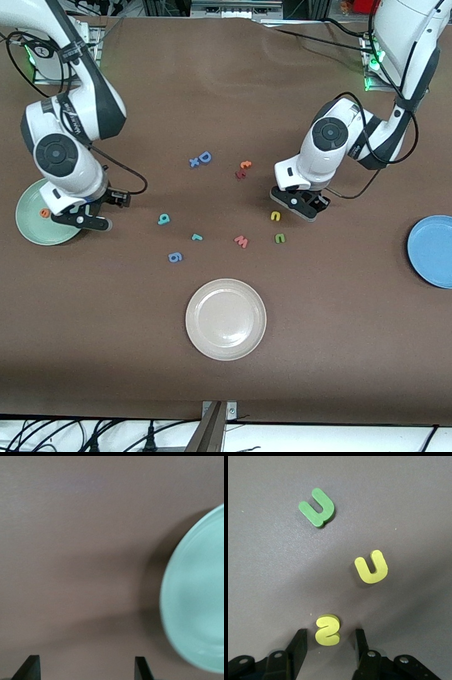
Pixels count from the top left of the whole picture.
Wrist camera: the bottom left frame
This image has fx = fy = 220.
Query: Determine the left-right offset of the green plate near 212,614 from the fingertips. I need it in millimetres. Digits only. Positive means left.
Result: -141
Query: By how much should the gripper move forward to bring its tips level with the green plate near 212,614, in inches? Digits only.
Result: 3.5
